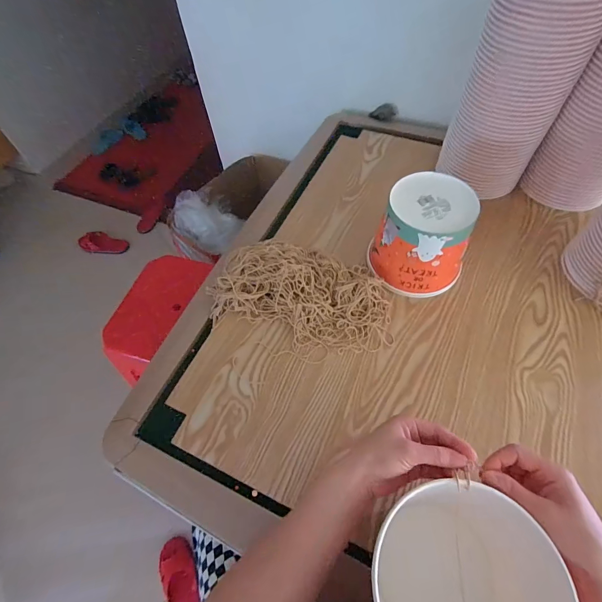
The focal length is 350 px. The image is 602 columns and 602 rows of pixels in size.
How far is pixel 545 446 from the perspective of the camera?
468 millimetres

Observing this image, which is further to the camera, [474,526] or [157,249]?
[157,249]

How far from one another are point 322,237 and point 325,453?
395 millimetres

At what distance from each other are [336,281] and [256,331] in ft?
0.516

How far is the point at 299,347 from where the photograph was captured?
1.833 ft

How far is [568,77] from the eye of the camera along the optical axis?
1.724 ft

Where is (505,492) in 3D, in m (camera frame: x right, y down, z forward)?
(0.194, 0.181, 0.330)

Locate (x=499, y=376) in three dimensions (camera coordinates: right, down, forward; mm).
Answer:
(298, 113, 522)

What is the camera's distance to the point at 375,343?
55.5 centimetres

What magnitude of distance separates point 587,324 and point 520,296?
0.103m

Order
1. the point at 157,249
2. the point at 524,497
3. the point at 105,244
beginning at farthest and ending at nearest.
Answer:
1. the point at 157,249
2. the point at 105,244
3. the point at 524,497

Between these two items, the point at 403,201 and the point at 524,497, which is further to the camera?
the point at 403,201

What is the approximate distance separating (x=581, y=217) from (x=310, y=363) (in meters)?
0.601

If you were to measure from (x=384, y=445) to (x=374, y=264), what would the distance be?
0.339 metres

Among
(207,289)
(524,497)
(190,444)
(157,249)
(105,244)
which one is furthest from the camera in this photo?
(157,249)

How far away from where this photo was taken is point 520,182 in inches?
27.67

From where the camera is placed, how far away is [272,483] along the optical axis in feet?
1.517

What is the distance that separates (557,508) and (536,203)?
0.594m

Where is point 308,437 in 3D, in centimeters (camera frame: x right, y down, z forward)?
(1.1, 19.2, 49.2)

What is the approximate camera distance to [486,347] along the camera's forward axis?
548mm

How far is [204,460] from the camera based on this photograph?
48.1 centimetres

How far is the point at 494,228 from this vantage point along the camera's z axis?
2.199ft

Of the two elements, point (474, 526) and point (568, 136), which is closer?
point (474, 526)
